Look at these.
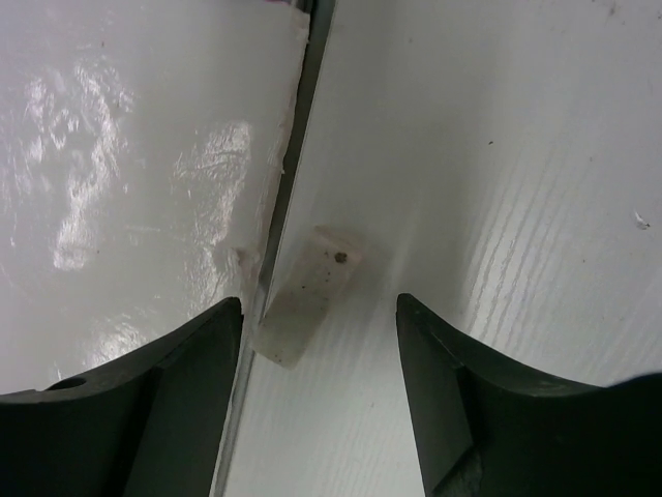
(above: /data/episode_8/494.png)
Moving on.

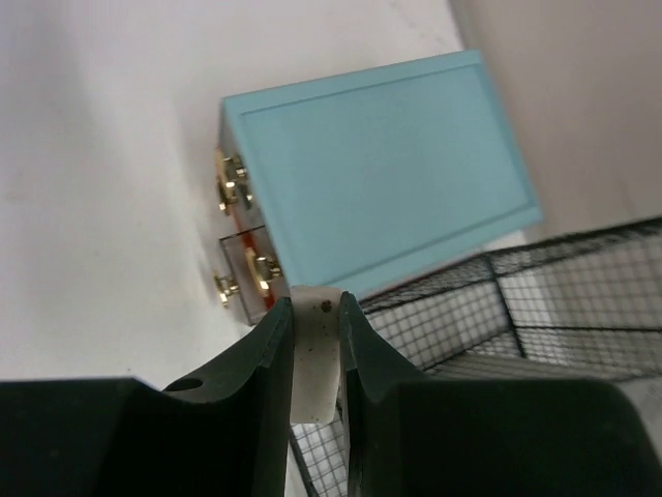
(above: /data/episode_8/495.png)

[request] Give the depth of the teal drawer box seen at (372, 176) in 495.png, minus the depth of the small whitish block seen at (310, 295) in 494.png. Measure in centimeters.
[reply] 16.0 centimetres
